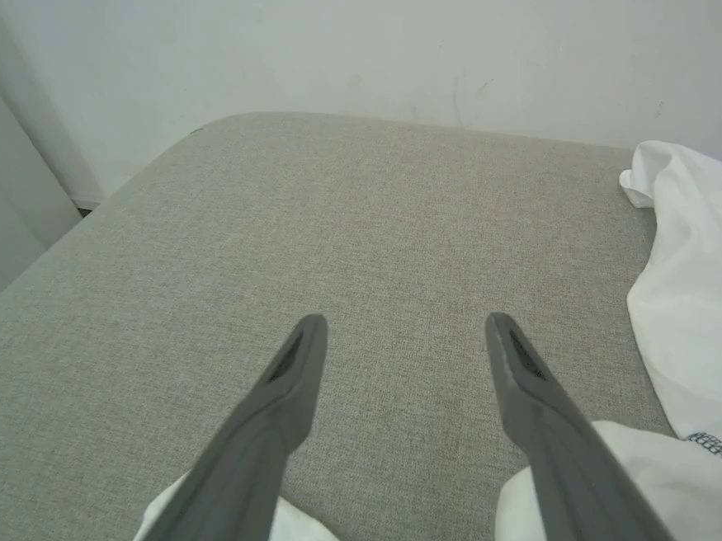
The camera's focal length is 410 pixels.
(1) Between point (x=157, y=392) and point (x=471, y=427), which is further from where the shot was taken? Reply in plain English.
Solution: Between point (x=471, y=427) and point (x=157, y=392), the greater distance from the camera belongs to point (x=157, y=392).
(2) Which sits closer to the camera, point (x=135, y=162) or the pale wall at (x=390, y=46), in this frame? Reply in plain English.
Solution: From the camera's viewpoint, the closer of point (x=135, y=162) and the pale wall at (x=390, y=46) is the pale wall at (x=390, y=46).
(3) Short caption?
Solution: Gripper over a grey surface
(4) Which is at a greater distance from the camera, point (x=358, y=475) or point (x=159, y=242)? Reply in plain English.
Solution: Depth comparison of point (x=358, y=475) and point (x=159, y=242): the farther is point (x=159, y=242).
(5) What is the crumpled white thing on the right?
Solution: It looks like a piece of white cloth.
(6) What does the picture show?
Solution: Two dark gripper fingers reach over a grey fabric-like surface with white cloth at the right and bottom edges, and a pale wall behind.
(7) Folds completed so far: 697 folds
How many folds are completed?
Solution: 697 folds
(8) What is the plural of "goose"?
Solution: Geese
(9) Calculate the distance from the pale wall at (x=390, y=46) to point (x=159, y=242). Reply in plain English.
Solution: The 3D distance between the pale wall at (x=390, y=46) and point (x=159, y=242) comes to 38.6 cm.
